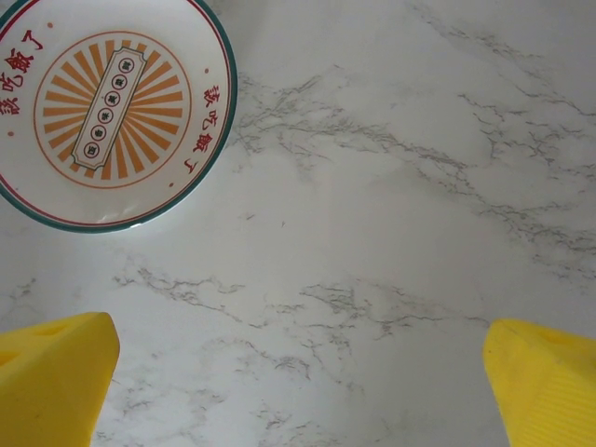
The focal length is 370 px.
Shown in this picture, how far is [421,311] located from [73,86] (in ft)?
1.020

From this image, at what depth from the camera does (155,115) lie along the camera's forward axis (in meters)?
0.275

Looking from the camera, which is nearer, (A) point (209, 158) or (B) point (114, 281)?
(A) point (209, 158)

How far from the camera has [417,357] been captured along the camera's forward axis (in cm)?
25.1

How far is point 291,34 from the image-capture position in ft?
0.916

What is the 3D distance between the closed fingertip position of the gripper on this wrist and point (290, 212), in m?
0.175

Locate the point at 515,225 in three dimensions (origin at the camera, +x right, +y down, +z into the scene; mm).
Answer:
(154, 3, 255)

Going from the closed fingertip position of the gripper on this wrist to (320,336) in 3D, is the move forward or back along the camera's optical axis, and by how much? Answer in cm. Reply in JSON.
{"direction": "forward", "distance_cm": 16.1}

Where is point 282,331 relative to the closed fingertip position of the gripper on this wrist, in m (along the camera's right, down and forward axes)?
(-0.011, 0.048, 0.163)

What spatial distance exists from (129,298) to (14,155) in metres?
0.138

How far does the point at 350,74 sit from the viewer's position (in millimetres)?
273

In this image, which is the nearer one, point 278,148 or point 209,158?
point 209,158

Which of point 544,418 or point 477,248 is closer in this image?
point 544,418

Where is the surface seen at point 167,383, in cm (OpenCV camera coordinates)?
(-9.3, 11.6, 26.0)

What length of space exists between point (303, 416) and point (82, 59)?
31.5 centimetres

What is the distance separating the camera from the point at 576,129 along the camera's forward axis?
25.8cm

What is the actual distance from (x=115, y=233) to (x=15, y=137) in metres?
0.105

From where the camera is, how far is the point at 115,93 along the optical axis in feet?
0.911

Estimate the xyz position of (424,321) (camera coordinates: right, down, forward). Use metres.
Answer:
(0.089, 0.069, 0.253)

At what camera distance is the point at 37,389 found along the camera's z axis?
6.9 cm

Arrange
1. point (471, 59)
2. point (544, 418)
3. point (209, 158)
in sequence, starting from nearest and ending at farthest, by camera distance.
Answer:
1. point (544, 418)
2. point (209, 158)
3. point (471, 59)

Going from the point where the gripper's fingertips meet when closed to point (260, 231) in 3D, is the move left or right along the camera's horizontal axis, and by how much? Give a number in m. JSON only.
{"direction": "left", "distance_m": 0.028}

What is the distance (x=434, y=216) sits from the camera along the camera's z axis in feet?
0.850

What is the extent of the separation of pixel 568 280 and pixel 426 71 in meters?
0.179

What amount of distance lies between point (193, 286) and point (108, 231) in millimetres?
69

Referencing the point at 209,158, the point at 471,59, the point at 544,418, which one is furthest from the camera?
the point at 471,59

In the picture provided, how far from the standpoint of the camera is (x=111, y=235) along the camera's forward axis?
0.897 ft
